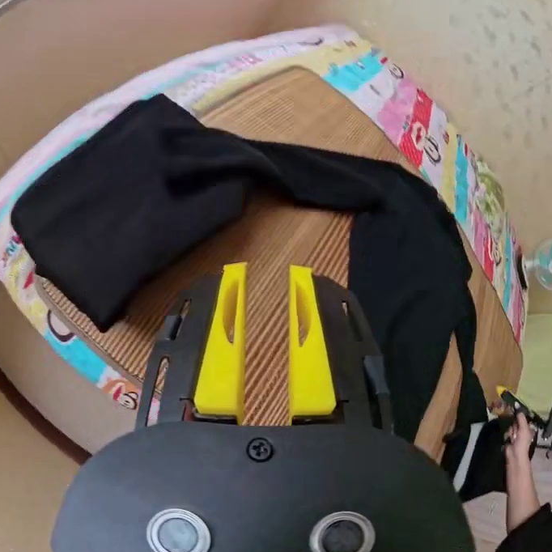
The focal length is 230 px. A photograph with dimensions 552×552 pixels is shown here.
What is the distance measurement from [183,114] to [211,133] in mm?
74

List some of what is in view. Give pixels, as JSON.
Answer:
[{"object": "dark folded cloth", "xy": [114, 223]}]

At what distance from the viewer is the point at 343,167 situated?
447mm

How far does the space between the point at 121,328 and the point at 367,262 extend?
46.1 cm

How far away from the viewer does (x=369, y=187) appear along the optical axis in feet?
1.514

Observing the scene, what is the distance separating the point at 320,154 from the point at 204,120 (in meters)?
0.251

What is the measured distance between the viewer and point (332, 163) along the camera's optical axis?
43.8 cm

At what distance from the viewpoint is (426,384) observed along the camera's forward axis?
0.473m

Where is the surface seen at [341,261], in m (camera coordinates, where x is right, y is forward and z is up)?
(0.128, 0.435, 0.027)

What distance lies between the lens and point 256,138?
408 millimetres

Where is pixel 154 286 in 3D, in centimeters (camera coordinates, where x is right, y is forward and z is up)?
(-17.9, 30.9, -1.7)

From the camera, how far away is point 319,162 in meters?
0.419

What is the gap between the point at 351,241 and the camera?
45.3 cm

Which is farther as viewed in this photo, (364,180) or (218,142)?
(364,180)

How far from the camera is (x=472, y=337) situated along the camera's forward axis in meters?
0.578

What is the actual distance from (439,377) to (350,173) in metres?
0.607
